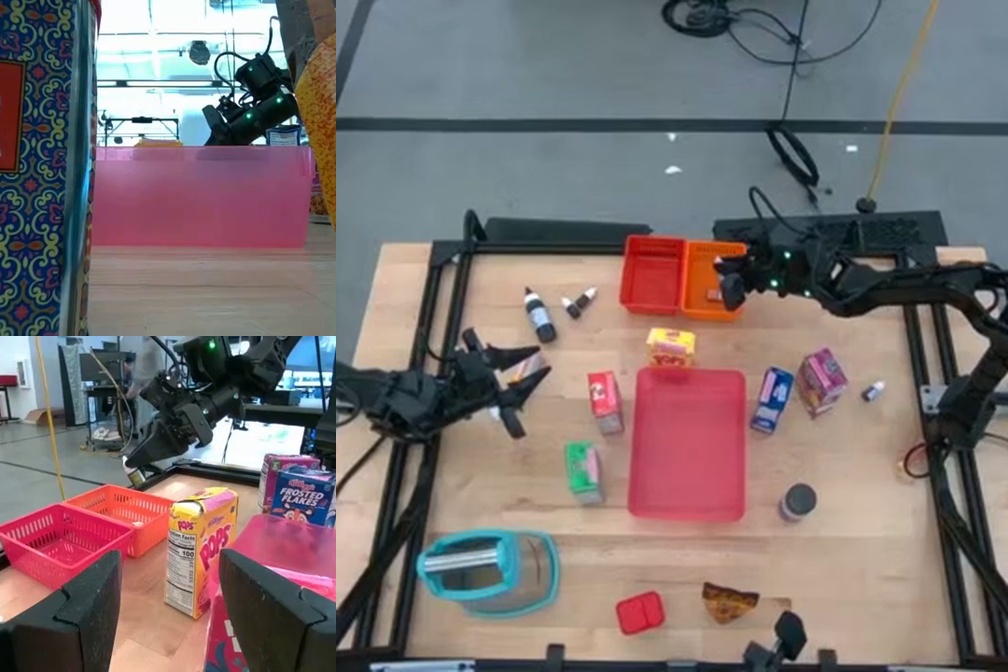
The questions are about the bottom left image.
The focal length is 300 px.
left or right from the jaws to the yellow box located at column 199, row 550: Right.
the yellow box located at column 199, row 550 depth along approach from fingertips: 6.2 inches.
